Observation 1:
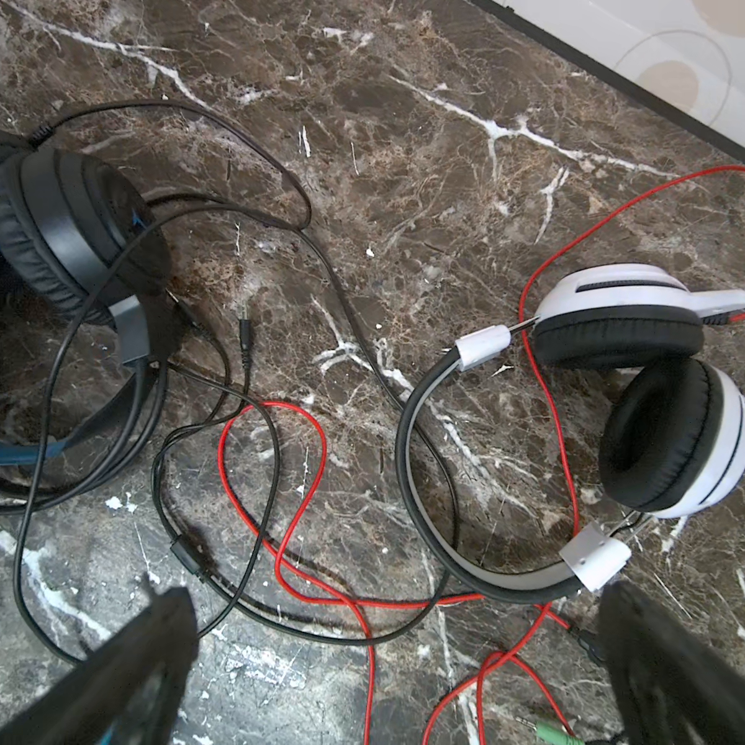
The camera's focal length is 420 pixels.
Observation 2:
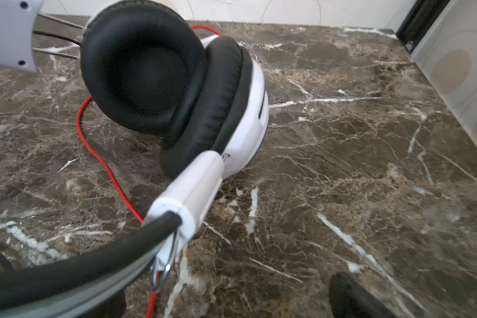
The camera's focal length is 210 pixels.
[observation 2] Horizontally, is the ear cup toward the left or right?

Left.

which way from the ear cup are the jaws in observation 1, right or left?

Left.

